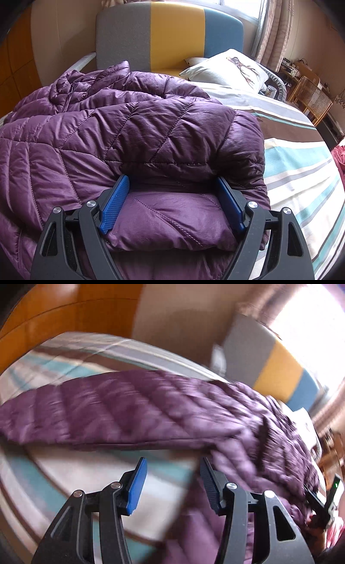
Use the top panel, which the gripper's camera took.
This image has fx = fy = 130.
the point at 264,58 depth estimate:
0.884 m
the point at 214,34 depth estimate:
0.663 m
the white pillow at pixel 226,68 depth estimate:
0.476 m
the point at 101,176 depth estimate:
0.096 m
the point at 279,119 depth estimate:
0.202 m
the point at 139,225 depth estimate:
0.072 m
